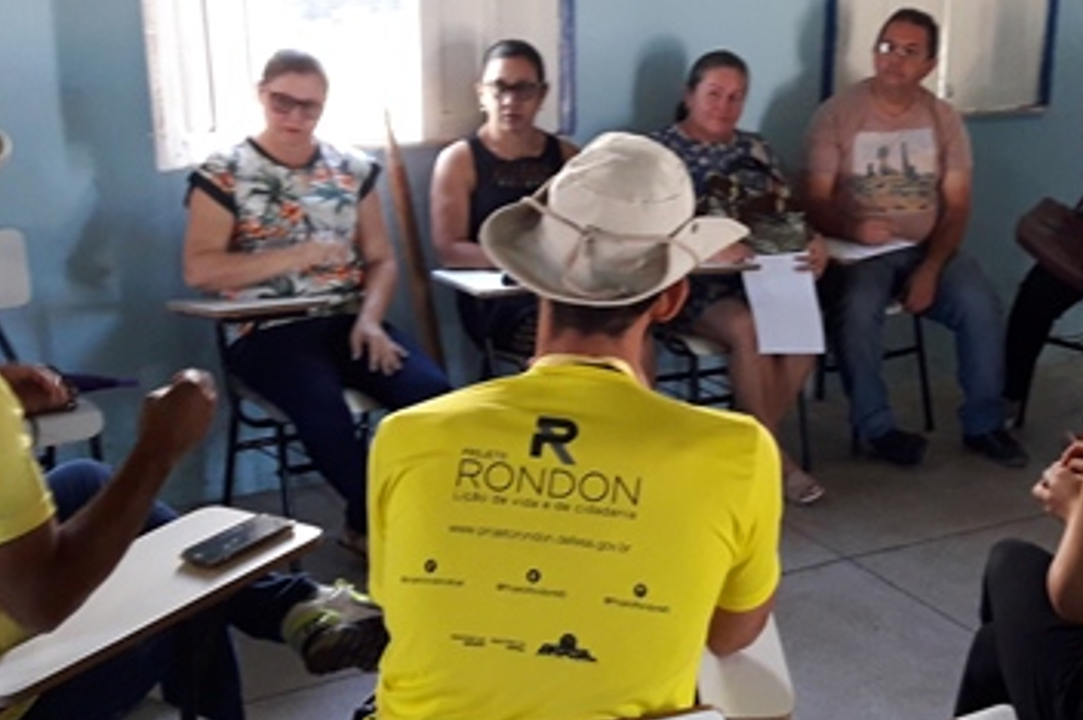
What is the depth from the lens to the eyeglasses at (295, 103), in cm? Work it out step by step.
Opposite edges: (267, 99), (323, 110)
Actual size across the view: about 13.6 cm
Apparent size = sqrt((323 - 267)^2 + (110 - 99)^2) = 57 px
Focal length: about 1590 px
Distance = focal length * actual size / apparent size = 1590 * 13.6 / 57 = 379.4 cm
